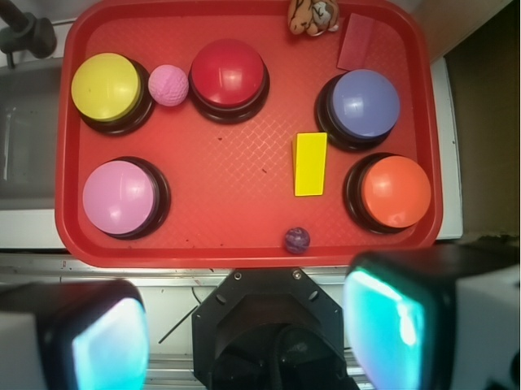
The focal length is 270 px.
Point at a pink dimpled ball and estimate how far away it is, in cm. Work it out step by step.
Pixel: (168, 85)
Opposite edges: (168, 65), (168, 106)
Apparent span = 106 - 65 = 41 px
Physical span ≈ 4.0 cm
Distance = focal length * physical span / apparent span = 270 * 4.0 / 41 = 26.3 cm
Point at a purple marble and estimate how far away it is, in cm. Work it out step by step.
Pixel: (297, 239)
Opposite edges: (297, 227), (297, 253)
Apparent span = 253 - 227 = 26 px
Physical span ≈ 2.7 cm
Distance = focal length * physical span / apparent span = 270 * 2.7 / 26 = 28.0 cm
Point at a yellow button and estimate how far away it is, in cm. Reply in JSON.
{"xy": [107, 88], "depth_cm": 25.8}
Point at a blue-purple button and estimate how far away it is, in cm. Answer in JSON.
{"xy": [362, 105], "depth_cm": 25.9}
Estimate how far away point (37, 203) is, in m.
0.289
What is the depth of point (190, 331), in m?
0.280
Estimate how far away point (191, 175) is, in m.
0.287
